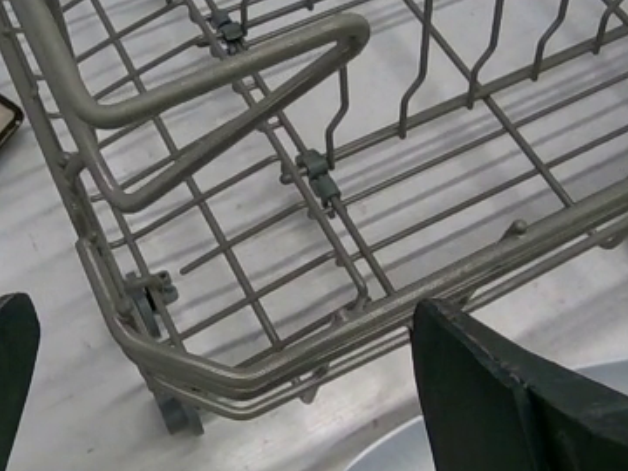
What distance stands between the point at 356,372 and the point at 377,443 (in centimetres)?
5.3

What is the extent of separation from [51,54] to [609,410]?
0.375 ft

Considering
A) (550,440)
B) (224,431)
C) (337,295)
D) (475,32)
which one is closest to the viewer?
(550,440)

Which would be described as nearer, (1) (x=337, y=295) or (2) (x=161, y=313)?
(2) (x=161, y=313)

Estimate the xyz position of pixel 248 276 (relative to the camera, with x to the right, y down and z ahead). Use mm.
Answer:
(-35, 22, 363)

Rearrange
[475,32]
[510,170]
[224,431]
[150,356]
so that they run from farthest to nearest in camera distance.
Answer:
[475,32], [510,170], [224,431], [150,356]

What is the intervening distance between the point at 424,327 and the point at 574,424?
60 millimetres

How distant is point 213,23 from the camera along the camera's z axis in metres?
0.422

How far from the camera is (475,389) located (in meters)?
0.110

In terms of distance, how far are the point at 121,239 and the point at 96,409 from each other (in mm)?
85

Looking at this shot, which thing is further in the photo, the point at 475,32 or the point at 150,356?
the point at 475,32

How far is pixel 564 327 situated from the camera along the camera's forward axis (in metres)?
0.372

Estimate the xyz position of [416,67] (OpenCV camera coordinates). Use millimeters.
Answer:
(62, -104, 430)

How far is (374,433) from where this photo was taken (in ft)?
1.108

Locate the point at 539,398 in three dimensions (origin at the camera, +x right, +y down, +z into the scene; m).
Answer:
(0.029, 0.021, 0.091)

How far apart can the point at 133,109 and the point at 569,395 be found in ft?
0.289

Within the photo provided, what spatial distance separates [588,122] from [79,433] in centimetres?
33.8

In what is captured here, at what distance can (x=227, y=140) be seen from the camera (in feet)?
0.513

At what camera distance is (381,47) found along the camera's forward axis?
0.435 metres

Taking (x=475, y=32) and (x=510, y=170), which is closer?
(x=510, y=170)

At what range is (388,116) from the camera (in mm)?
412

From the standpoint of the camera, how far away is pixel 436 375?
0.432 ft

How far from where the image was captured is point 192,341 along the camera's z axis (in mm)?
345
